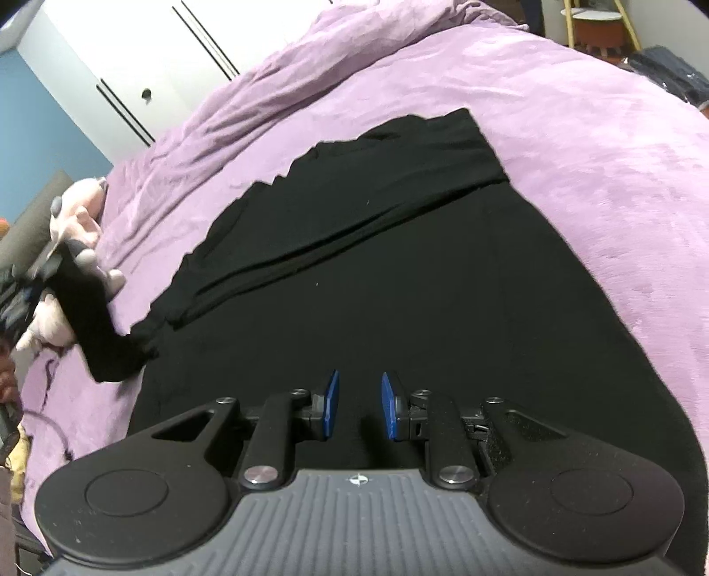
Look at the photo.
Question: Using depth, how far is the black garment @ (x=377, y=266) from the spot at pixel (x=526, y=91)? It may not be in the frame, in which case answer 'n/a'.
Answer: Approx. 28.9 cm.

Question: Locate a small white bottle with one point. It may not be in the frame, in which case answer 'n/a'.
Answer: n/a

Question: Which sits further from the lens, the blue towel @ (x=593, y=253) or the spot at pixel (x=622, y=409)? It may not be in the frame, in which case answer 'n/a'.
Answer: n/a

Question: Check the photo: how much farther is the spot at pixel (x=451, y=94) than the spot at pixel (x=591, y=314)?
Answer: Approx. 22.2 cm.

